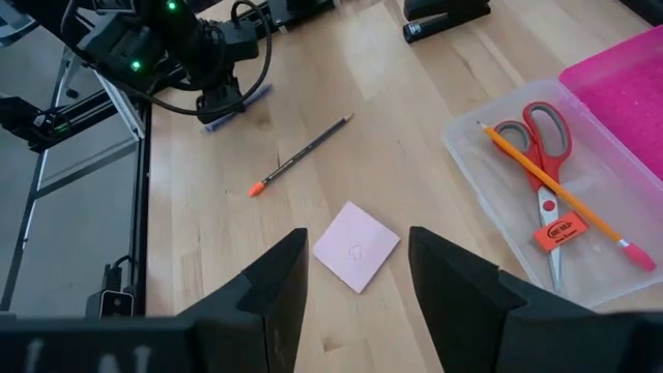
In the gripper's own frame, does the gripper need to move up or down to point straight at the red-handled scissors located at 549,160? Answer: down
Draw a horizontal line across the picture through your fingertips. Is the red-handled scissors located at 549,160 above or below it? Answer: above
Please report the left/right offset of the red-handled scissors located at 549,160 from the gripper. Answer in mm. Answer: right by 218 mm
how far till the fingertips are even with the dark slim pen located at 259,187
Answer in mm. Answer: 337 mm
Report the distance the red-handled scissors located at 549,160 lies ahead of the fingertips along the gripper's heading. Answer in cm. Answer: 23.4 cm
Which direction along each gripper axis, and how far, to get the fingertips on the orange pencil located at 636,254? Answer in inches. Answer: right by 10.0 in, down by 3.9 in, forward by 5.9 in
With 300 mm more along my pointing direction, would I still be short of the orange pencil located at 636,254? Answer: no
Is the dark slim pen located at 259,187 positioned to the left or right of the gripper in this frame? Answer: left
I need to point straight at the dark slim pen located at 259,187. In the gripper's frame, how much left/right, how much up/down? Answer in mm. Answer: left by 108 mm, down by 109 mm
